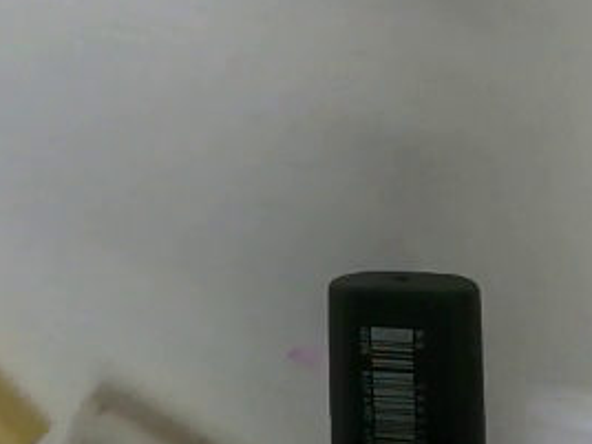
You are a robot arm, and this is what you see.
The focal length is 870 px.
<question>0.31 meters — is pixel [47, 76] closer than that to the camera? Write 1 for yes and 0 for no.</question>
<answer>1</answer>
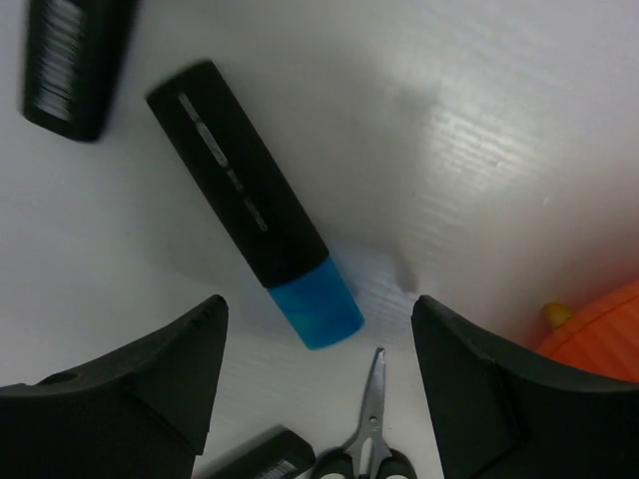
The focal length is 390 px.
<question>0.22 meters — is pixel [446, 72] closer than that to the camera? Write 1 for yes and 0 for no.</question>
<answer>1</answer>
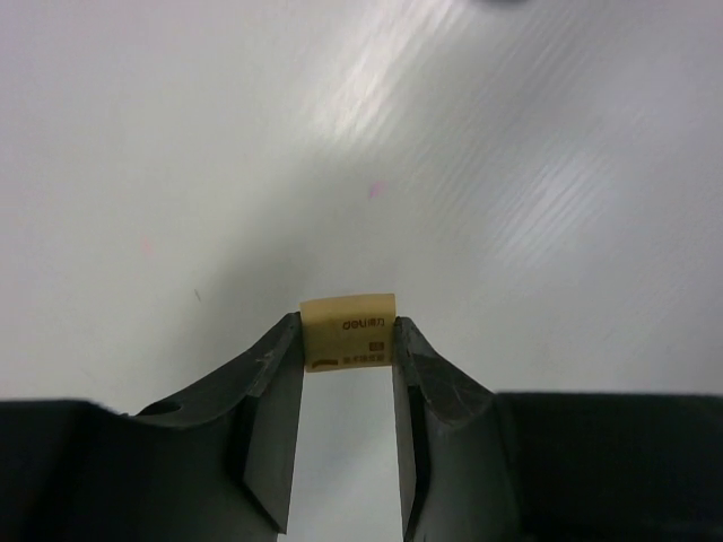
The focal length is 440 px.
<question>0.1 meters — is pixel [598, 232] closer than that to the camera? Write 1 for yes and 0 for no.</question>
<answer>0</answer>
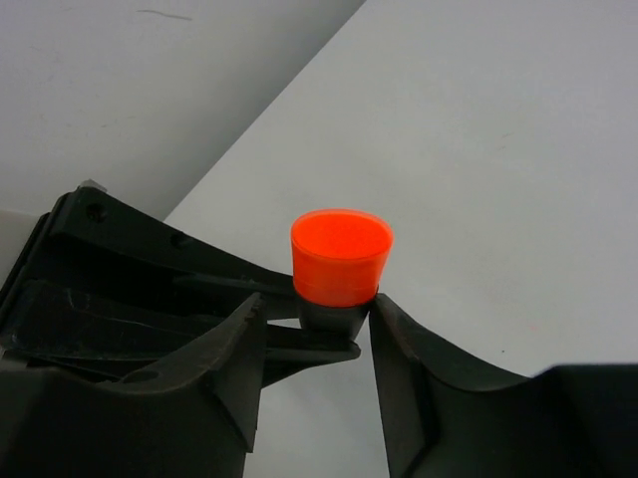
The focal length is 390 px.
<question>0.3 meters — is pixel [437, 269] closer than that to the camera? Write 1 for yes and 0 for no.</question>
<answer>0</answer>
